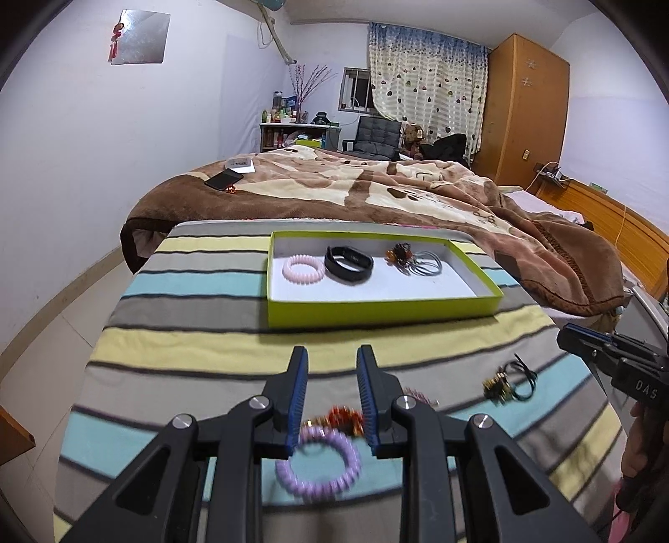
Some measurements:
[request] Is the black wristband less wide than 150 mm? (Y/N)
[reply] Y.
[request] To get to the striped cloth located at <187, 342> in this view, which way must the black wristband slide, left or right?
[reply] Left.
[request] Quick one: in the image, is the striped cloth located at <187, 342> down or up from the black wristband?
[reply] Down.
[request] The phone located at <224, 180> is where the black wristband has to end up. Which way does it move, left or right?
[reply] Left.
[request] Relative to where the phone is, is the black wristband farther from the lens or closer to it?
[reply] Closer.
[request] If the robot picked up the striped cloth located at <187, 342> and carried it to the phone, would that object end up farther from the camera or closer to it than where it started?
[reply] Farther.
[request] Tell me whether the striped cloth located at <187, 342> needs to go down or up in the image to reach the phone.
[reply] Up.
